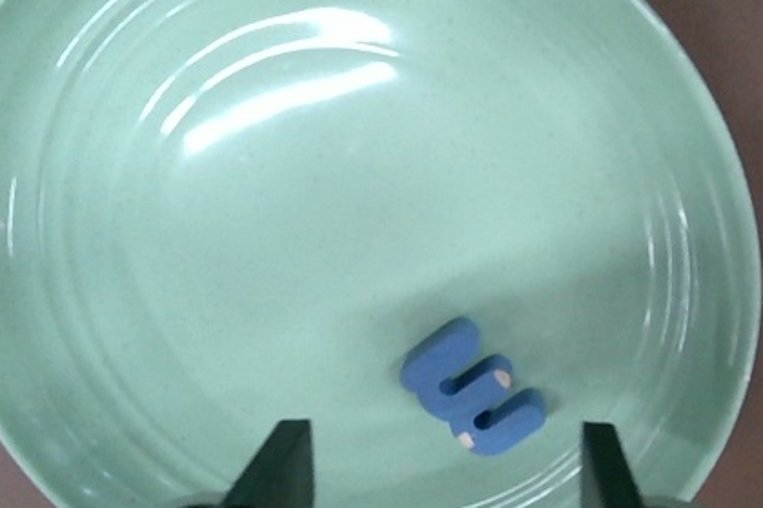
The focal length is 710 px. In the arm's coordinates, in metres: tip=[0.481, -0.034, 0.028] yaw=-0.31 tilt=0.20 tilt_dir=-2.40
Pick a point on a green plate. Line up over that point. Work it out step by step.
Green plate: pixel (294, 110)
Where the gripper would land: (459, 420)
Error right in the image ≈ -0.040 m
Error up in the image ≈ 0.083 m
Image right, in the arm's axes = (cos(yaw), sin(yaw)) = (cos(-0.31), sin(-0.31)) = (0.952, -0.305)
Image up, in the arm's axes = (-sin(yaw), cos(yaw)) = (0.305, 0.952)
Move = error right · image right + error up · image up = -0.040 · (0.952, -0.305) + 0.083 · (0.305, 0.952) = (-0.013, 0.091) m
Target = tip + move = (0.481, -0.034) + (-0.013, 0.091) = (0.468, 0.057) m
Distance to move = √((-0.013)² + 0.091²) = 0.092 m
Already lined up (within 0.02 m)? 0.092 ≥ 0.02, so no
